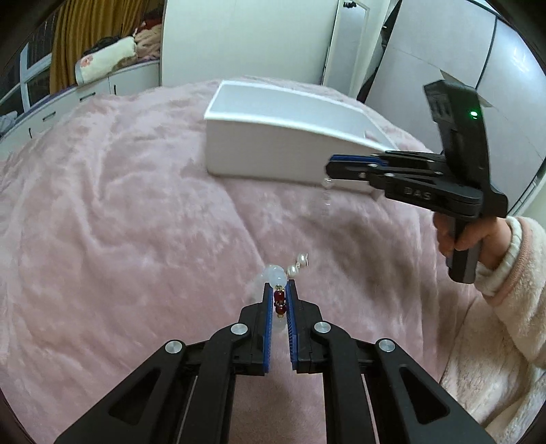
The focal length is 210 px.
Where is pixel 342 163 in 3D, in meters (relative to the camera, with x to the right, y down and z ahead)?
(0.064, -0.068, 0.183)

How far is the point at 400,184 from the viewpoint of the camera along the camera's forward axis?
12.8 centimetres

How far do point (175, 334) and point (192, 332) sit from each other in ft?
0.05

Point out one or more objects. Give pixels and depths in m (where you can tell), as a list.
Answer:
- earring (327, 191): 0.309 m
- white box (273, 150): 0.257 m
- dark red beads (280, 303): 0.114 m
- fluffy sleeve (512, 260)
- pale bead (275, 276)
- pink blanket (119, 222): 0.181 m

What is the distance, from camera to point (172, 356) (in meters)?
0.06

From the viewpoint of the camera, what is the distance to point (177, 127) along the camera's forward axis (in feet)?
1.08

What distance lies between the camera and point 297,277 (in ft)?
0.70

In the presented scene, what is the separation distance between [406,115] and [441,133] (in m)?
1.79

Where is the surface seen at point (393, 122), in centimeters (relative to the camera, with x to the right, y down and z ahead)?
(107.2, -102.0, 146.2)

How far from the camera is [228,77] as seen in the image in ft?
3.35

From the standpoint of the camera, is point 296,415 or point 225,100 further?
point 225,100

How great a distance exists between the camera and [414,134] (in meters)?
1.34

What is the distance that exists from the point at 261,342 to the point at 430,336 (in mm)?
273

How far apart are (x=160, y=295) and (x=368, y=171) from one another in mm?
208

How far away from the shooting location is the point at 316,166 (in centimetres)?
28.5

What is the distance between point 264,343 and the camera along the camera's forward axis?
75mm

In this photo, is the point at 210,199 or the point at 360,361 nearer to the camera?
the point at 360,361

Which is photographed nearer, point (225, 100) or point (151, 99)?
point (225, 100)
